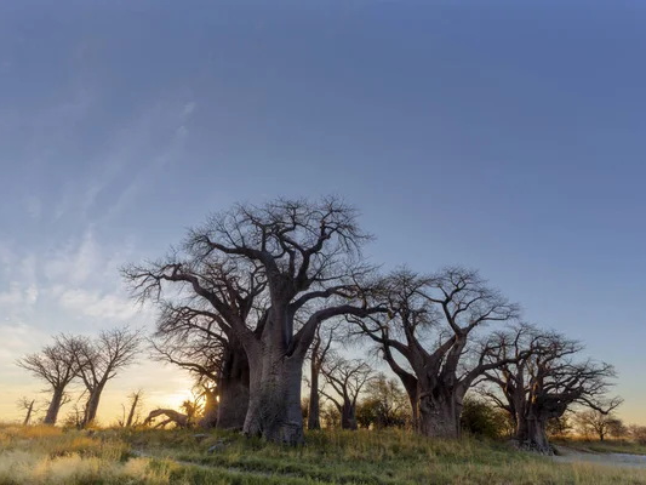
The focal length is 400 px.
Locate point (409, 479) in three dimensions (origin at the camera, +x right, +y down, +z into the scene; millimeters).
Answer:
(2064, 5727, 9594)

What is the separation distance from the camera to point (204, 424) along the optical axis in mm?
23209

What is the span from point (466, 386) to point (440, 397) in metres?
2.01

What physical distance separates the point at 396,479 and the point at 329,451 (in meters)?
4.73

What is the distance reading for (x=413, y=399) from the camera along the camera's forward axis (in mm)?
23704

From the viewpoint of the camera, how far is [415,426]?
907 inches

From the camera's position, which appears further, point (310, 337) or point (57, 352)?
point (57, 352)

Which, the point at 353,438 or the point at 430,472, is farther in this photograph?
the point at 353,438

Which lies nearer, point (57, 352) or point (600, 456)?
point (600, 456)

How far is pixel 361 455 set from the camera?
41.8 ft

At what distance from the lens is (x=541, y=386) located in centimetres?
3070

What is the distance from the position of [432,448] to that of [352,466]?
5.60 meters

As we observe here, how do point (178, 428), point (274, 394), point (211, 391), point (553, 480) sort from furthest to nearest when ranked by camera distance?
point (211, 391)
point (178, 428)
point (274, 394)
point (553, 480)

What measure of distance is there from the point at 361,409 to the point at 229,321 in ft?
92.9

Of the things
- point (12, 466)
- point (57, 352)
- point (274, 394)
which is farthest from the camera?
point (57, 352)

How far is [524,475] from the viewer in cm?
1035

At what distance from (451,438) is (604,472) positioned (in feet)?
31.0

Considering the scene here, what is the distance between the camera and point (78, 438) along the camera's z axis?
42.1ft

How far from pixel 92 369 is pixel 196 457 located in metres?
29.1

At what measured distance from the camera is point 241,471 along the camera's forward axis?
9499 millimetres

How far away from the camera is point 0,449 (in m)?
11.8

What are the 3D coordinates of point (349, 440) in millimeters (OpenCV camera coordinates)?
(1045, 7879, 15751)

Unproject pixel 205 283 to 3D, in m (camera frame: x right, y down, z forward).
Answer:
(-5.50, 1.95, 18.59)
